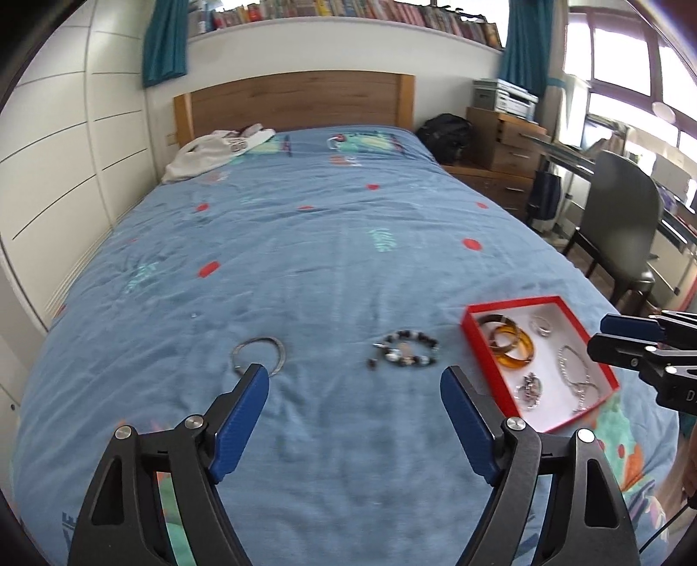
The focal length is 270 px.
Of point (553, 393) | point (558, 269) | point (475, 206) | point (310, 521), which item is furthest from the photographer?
point (475, 206)

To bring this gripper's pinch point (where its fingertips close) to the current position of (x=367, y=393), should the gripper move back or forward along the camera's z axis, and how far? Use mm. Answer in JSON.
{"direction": "forward", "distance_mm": 161}

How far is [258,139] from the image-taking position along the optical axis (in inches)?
44.67

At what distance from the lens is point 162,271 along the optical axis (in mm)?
458

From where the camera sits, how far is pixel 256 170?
966mm

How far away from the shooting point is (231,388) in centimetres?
28.8

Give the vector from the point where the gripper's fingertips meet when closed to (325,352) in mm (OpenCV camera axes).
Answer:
(-36, 35, 201)

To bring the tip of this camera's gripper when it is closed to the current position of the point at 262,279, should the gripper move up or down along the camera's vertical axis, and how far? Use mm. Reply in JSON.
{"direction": "up", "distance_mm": 64}

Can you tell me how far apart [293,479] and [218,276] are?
0.36 m

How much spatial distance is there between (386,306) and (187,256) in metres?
0.43

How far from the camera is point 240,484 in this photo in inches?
8.14

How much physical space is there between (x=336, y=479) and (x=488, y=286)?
0.39 m

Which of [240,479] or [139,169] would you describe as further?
[139,169]

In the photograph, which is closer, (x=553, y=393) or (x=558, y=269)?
(x=553, y=393)

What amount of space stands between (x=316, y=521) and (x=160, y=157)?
2137 mm

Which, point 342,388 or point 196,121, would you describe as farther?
point 196,121

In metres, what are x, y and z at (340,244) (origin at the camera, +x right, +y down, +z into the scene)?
(-0.026, -0.104, 0.526)

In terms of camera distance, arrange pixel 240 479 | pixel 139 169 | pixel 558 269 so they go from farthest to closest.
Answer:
pixel 139 169
pixel 558 269
pixel 240 479

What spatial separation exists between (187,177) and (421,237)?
1116 millimetres

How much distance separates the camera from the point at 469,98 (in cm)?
143.1

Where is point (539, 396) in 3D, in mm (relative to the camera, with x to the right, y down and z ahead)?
(245, 131, 274)

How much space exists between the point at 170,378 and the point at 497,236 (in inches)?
28.53

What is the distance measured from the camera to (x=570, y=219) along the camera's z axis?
1414 mm

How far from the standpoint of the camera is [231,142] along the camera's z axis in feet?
3.54

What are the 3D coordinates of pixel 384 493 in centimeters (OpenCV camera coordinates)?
(3.0, 19.2, 21.0)

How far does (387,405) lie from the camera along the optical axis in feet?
0.92

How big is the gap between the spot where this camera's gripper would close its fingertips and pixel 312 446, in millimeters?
175
